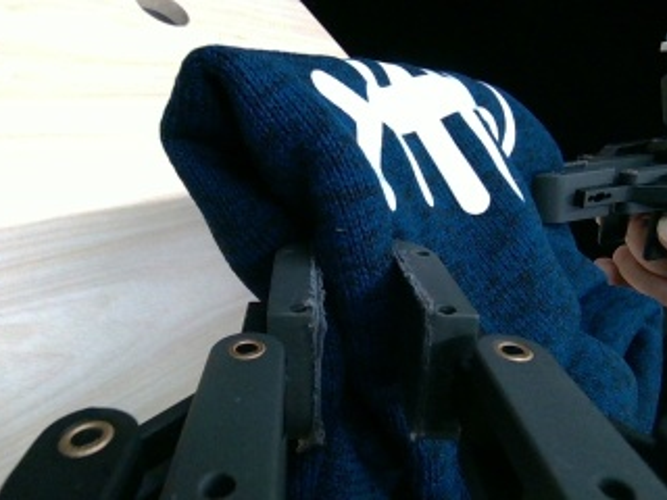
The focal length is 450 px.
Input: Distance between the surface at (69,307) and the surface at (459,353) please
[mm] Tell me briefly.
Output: distance from the surface at (69,307) to the surface at (459,353) is roughly 202 mm
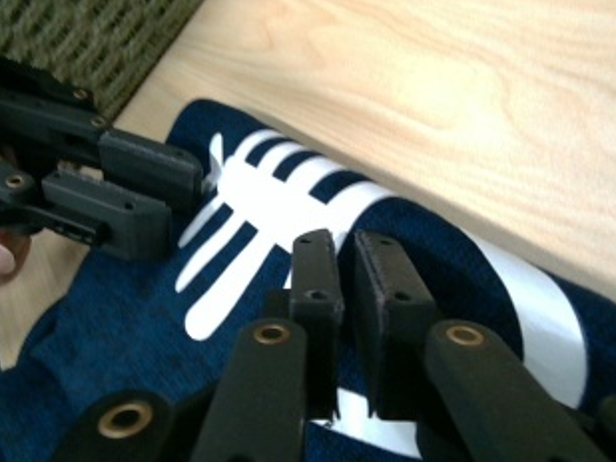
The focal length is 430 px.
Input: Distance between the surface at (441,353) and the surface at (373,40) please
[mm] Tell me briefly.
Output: distance from the surface at (441,353) to the surface at (373,40) is roughly 152 mm
